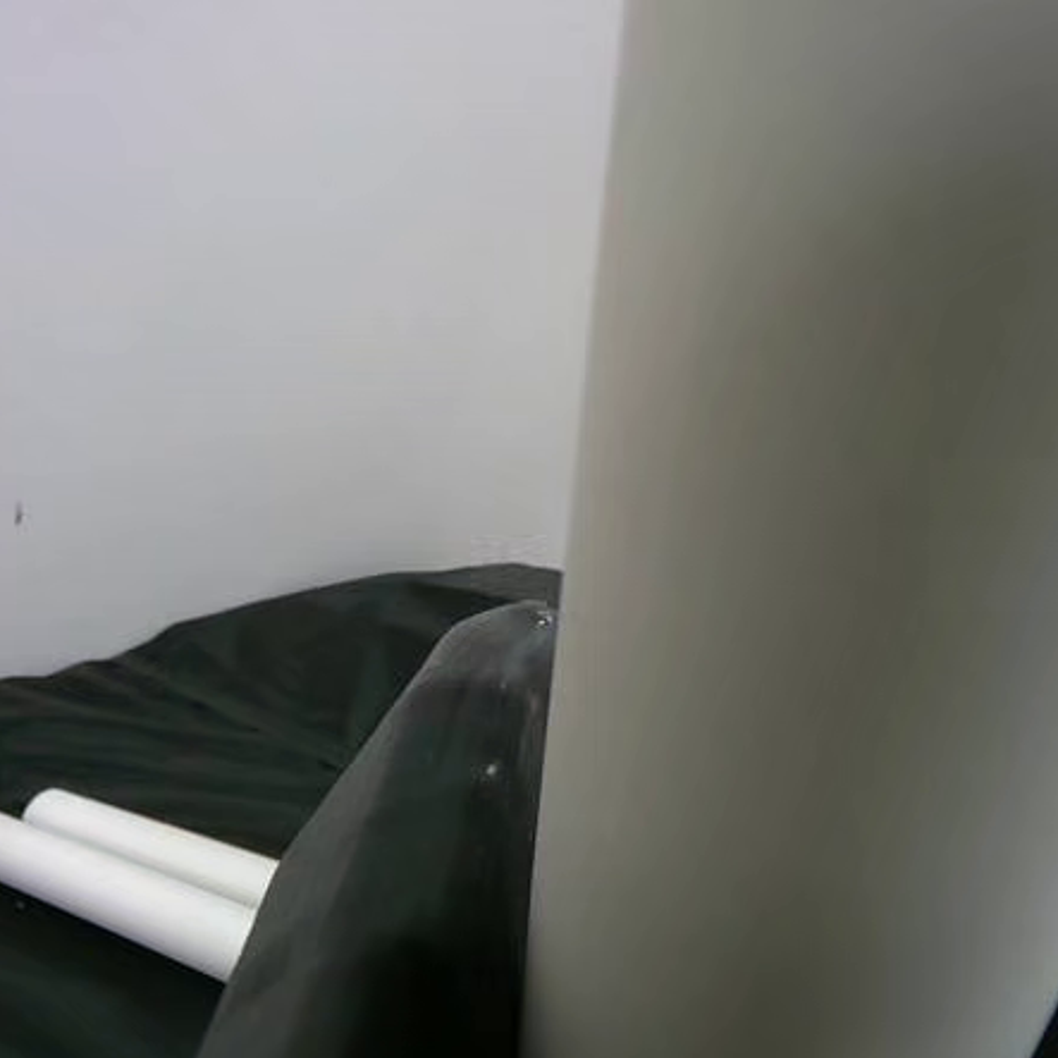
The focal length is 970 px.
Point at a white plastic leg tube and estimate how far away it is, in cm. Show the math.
Pixel: (189, 925)
Opposite edges: (73, 912), (100, 851)
Span in the image = sqrt((100 - 73)^2 + (912 - 851)^2) = 67 px
Actual span: about 2.9 cm
Distance = focal length * actual span / span in the image = 970 * 2.9 / 67 = 42.0 cm
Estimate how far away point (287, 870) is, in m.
0.06
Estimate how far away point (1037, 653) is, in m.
0.06
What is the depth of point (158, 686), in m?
0.66
